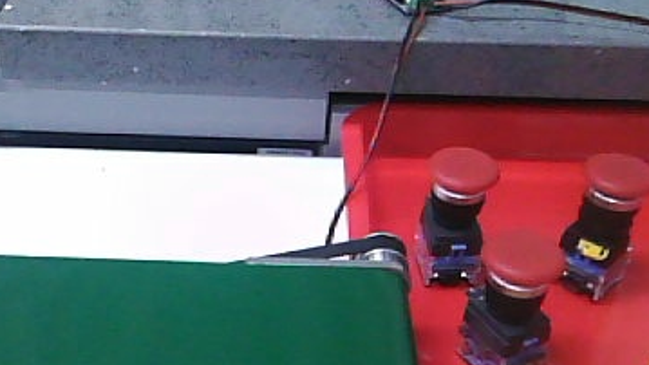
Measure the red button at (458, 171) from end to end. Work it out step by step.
Actual size ≈ 3.5 cm
Endpoints: (431, 171), (498, 171)
Size in the image = 498 − 431 = 67 px
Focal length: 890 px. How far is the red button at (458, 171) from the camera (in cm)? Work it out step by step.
Distance from the camera = focal length × actual size ÷ size in the image = 890 × 3.5 ÷ 67 = 46.5 cm
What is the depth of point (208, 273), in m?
0.423
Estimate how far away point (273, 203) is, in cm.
58.0
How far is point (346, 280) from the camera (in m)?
0.418
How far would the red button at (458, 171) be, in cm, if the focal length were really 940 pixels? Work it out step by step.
Distance from the camera = focal length × actual size ÷ size in the image = 940 × 3.5 ÷ 67 = 49.1 cm
